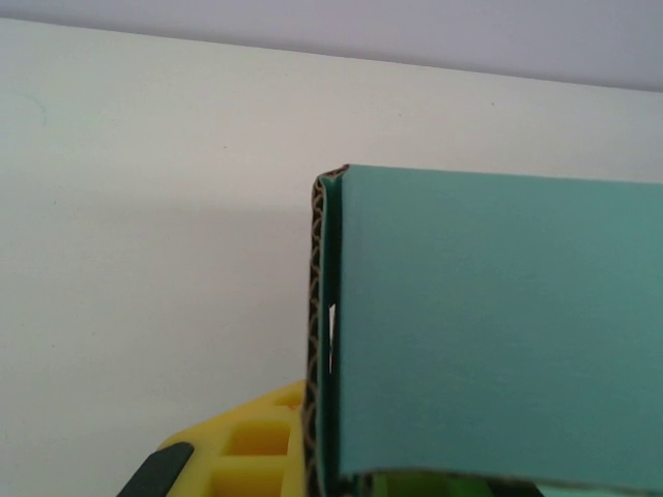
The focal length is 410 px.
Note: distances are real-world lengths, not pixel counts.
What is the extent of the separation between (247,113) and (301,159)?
0.077 m

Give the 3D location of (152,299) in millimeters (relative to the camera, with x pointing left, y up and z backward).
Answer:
(113, -33, -261)

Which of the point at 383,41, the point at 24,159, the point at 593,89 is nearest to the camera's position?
the point at 24,159

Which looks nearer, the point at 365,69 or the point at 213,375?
the point at 213,375

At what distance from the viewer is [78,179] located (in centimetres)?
30.5

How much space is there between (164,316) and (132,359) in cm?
3.2

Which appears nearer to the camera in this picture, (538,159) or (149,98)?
(149,98)

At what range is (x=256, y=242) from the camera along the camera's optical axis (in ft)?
0.993

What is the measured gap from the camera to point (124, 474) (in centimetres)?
20.4

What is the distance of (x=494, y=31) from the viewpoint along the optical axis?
0.489 metres

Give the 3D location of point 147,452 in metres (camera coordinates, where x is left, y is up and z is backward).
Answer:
(0.095, -0.108, -0.212)

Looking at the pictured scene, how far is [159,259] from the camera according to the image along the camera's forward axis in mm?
279

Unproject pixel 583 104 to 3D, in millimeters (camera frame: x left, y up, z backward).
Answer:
(-340, 192, -534)

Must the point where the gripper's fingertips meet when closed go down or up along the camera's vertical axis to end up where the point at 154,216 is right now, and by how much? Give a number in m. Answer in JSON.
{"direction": "up", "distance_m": 0.058}

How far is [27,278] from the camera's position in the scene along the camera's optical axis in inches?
9.99

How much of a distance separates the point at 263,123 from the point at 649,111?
1.776ft

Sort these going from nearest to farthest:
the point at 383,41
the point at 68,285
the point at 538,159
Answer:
the point at 68,285 < the point at 538,159 < the point at 383,41

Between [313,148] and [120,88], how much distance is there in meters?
0.188

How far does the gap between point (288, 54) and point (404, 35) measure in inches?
5.54

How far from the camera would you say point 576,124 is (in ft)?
1.634

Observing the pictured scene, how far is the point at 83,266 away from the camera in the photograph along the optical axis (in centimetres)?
26.5

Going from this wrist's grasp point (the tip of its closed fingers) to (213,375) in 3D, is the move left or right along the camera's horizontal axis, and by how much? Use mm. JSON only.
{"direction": "left", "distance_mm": 70}

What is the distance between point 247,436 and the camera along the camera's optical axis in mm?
71

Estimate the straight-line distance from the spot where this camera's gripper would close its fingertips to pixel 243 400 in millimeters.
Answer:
162

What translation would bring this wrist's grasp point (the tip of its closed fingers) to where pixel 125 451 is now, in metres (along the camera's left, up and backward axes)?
(0.107, -0.072, -0.117)

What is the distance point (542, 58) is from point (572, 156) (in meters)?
0.164

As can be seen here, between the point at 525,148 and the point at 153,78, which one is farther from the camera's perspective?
the point at 525,148
